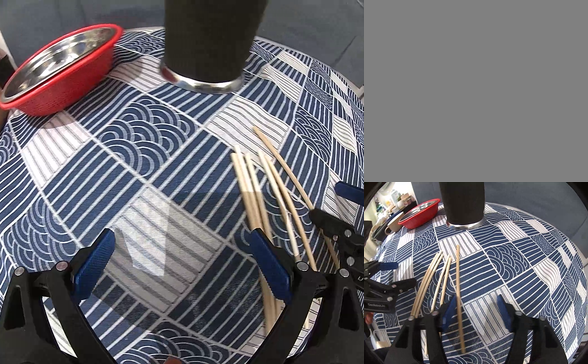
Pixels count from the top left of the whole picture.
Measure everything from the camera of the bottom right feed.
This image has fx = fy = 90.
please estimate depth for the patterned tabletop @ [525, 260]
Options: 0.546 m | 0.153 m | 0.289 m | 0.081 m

0.153 m

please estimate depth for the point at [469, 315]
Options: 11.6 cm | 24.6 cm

11.6 cm

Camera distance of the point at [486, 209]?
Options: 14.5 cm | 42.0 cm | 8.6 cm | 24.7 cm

24.7 cm

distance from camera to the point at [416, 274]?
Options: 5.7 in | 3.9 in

5.7 in

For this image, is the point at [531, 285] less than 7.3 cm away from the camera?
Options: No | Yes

No

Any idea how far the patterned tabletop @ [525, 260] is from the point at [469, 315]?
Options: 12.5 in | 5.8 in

5.8 in

